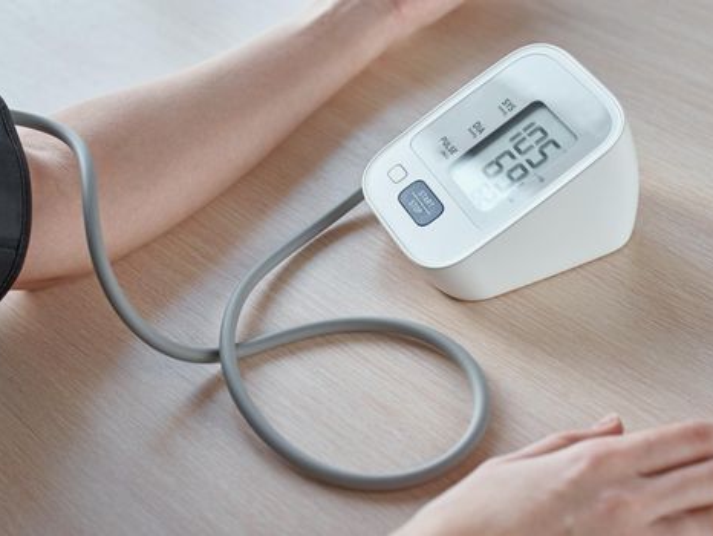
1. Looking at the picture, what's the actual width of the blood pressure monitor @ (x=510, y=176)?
3.6 inches
